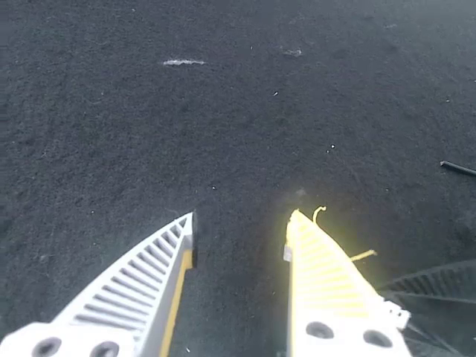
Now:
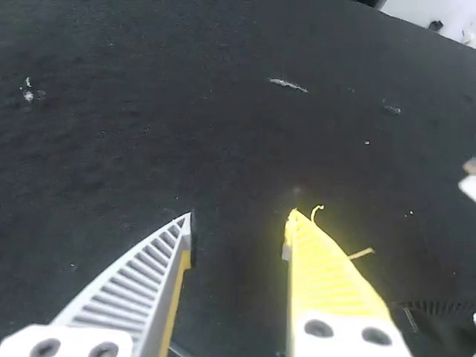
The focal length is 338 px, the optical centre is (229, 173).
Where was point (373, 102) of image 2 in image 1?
[271, 55]
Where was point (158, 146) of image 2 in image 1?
[60, 167]
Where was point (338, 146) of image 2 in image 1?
[246, 107]
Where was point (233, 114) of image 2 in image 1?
[132, 110]
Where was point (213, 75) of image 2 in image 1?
[103, 79]
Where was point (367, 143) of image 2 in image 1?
[273, 96]
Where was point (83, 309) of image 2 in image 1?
on the gripper
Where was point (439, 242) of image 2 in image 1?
[363, 166]
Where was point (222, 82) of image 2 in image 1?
[114, 83]
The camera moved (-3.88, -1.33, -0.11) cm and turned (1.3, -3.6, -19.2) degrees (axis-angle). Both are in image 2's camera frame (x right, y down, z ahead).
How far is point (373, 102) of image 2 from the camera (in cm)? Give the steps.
In image 1: (271, 55)
Lens distortion: small
With the camera's turn undone = (271, 55) rotated by (-1.3, 3.6, 19.2) degrees = (328, 86)
Shift in x = 328 - 373 = -45 px
Pixels from centre = 328 - 229 = 99 px
Depth = (focal length × move right - pixels from centre × move ahead) / shift = (338 × (-3.88) - 99 × (-0.11)) / (-45) = (-1311.44 - (-10.89)) / (-45) = -1300.55 / (-45) = 28.9 cm
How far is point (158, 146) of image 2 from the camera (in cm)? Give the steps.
In image 1: (60, 167)
Lens distortion: small
With the camera's turn undone = (60, 167) rotated by (-1.3, 3.6, 19.2) degrees = (95, 124)
Shift in x = 95 - 158 = -63 px
Pixels from centre = 95 - 229 = -134 px
Depth = (focal length × move right - pixels from centre × move ahead) / shift = (338 × (-3.88) - (-134) × (-0.11)) / (-63) = (-1311.44 - 14.74) / (-63) = -1326.18 / (-63) = 21.1 cm
